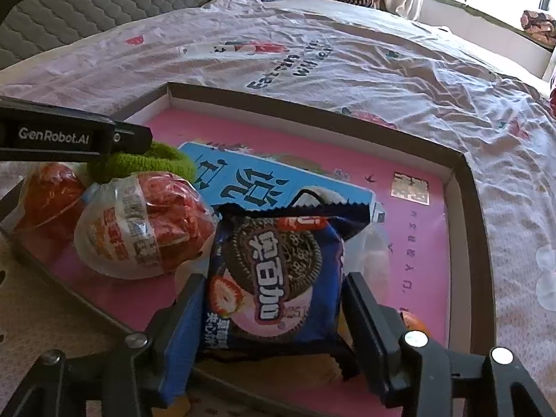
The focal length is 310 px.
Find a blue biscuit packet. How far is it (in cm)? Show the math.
Pixel: (274, 290)
Edges: (208, 274), (341, 287)
Size in the image = sqrt((341 - 208)^2 + (287 - 274)^2) = 134 px
Real size: about 5.0 cm
Distance from the camera = focal length * real size / size in the image = 310 * 5.0 / 134 = 11.6 cm
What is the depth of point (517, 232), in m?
0.208
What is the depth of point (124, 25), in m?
0.631
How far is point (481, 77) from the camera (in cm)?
53.6
